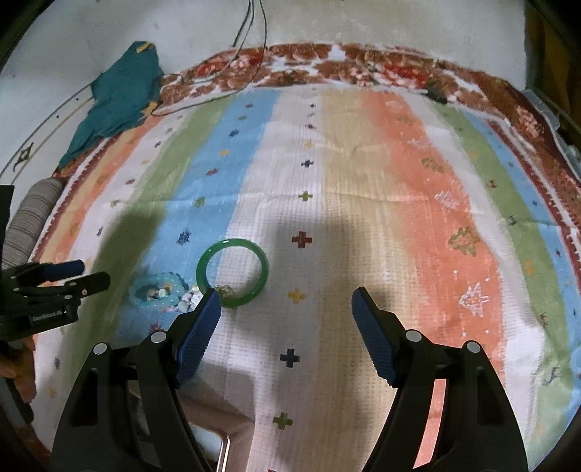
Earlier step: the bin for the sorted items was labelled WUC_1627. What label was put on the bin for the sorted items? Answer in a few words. WUC_1627
Find which of the surface at [214, 343] and the striped cloth at [363, 189] lies farther from the camera. striped cloth at [363, 189]
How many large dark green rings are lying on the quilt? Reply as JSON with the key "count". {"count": 1}
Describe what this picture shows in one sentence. Black gripper jaws reach over a colourful striped quilt with a dark green ring and a few small items lying on it, and a teal cloth is bunched up near the far left corner.
Roughly how far is the surface at [282, 169] from the surface at [190, 214] in the actual scene? (Unit: centimetres) Just the number. 13.8
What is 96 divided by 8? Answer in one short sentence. 96 divided by 8 is 12.
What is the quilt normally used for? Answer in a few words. Keeping warm in bed
